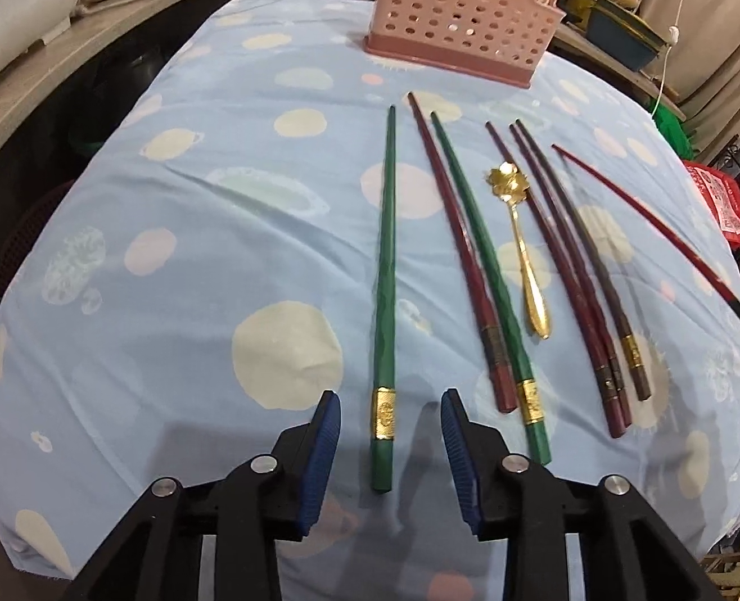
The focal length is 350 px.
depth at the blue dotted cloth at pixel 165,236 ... 15 cm
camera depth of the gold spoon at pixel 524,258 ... 18 cm
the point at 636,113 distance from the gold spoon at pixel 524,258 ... 52 cm
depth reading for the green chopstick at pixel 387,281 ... 16 cm
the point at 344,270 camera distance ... 16 cm
